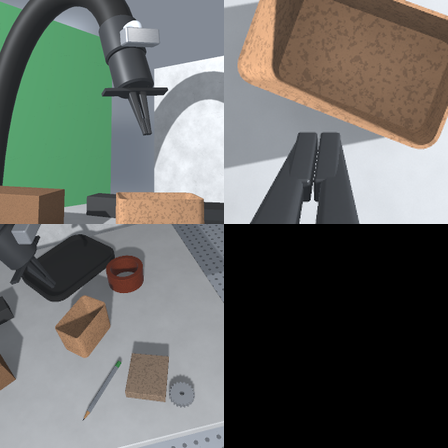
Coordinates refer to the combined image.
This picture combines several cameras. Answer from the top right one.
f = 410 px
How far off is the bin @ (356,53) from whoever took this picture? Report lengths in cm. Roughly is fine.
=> 29 cm
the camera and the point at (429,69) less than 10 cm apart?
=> nope
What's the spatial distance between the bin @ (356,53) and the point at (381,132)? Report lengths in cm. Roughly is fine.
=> 9 cm
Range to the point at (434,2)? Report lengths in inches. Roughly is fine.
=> 11 in
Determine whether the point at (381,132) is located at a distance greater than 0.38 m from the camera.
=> nope
